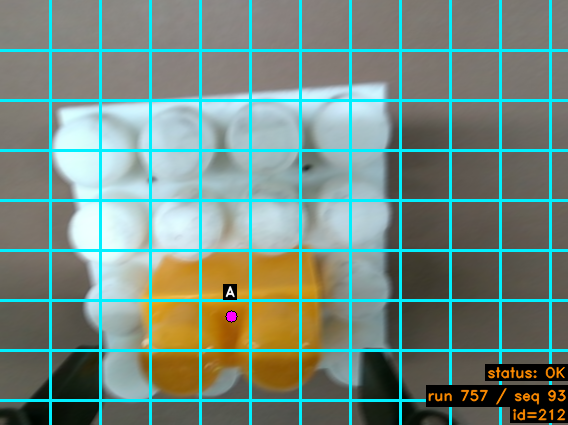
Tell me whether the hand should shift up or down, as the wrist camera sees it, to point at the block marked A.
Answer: Up.
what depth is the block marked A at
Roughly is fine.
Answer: 6 in.
